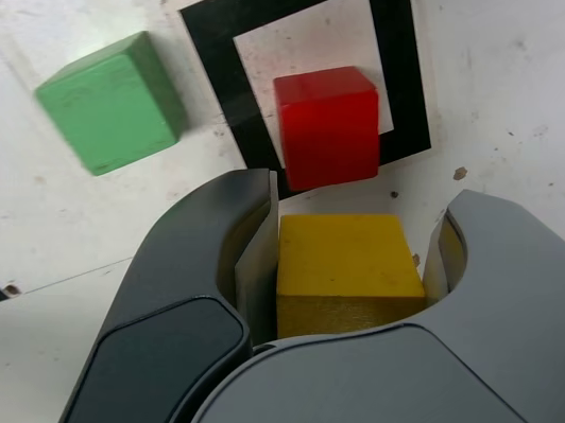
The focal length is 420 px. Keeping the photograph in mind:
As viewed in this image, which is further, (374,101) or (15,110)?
(15,110)

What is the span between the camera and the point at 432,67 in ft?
0.67

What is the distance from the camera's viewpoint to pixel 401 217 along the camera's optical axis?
25.3cm

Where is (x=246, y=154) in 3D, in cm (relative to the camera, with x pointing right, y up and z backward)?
(-1.9, 3.0, -21.8)

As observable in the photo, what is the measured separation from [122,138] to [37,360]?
0.21 m

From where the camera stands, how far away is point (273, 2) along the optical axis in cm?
18.2

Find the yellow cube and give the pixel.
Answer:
(347, 270)

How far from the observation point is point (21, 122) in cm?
19.4

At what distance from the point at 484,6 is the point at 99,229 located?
0.23m

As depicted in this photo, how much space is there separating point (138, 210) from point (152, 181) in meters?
0.02

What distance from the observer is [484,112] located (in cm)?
22.2

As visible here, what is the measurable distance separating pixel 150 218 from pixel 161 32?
9.9cm

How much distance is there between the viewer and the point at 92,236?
0.23m

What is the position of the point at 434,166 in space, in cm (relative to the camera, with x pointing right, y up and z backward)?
(8.5, 2.5, -23.6)

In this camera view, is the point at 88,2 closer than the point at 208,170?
Yes

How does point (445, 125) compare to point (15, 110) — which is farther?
point (445, 125)

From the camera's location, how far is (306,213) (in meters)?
0.24

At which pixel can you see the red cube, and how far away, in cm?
(327, 126), 17.3 cm

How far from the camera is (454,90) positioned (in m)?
0.21
